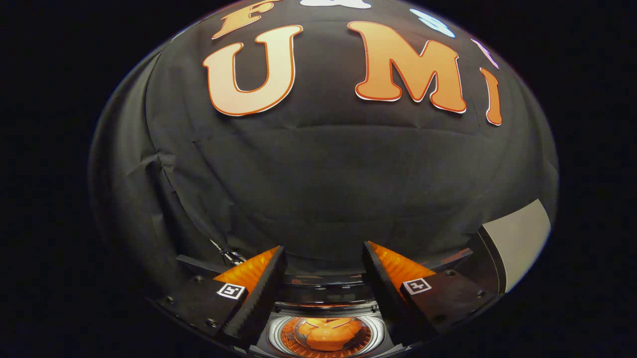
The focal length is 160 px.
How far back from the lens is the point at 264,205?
Roughly 53.1 centimetres from the viewpoint.
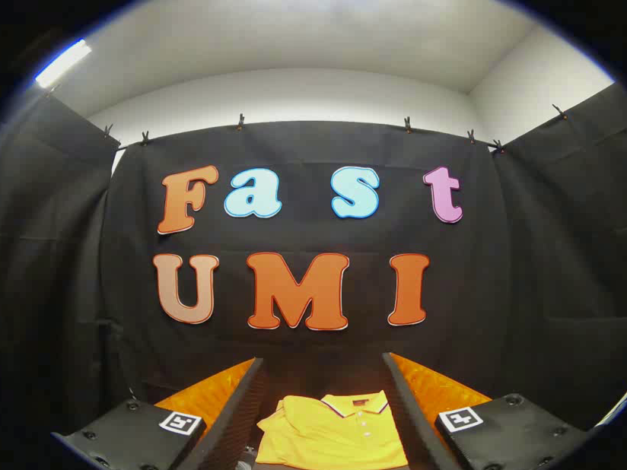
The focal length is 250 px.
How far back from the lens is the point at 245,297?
Roughly 86.4 centimetres from the viewpoint.
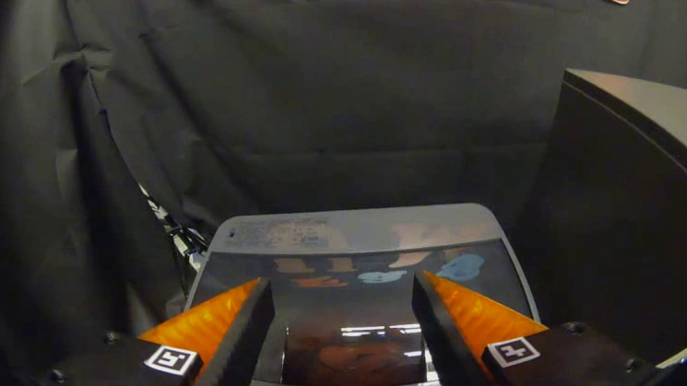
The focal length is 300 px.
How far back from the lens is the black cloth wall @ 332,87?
Roughly 55.0 centimetres from the viewpoint.
